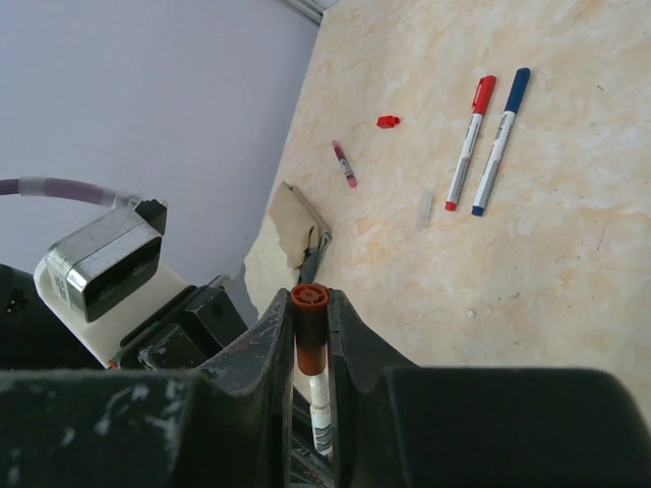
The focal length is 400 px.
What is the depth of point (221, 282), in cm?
22.8
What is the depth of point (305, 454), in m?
0.190
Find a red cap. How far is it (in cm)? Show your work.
Location: (486, 83)
Edge pixels: (476, 113), (489, 75)
Span in the image = sqrt((489 - 476)**2 + (113 - 75)**2) = 40 px
Actual span ~ 4.0 cm
Depth = focal length * actual span / span in the image = 400 * 4.0 / 40 = 40.0 cm
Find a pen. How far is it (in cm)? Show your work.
Location: (521, 80)
Edge pixels: (476, 214), (525, 68)
Span in the image = sqrt((525 - 476)**2 + (214 - 68)**2) = 154 px
Actual span ~ 14.1 cm
Depth = focal length * actual span / span in the image = 400 * 14.1 / 154 = 36.6 cm
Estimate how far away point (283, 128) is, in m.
0.854
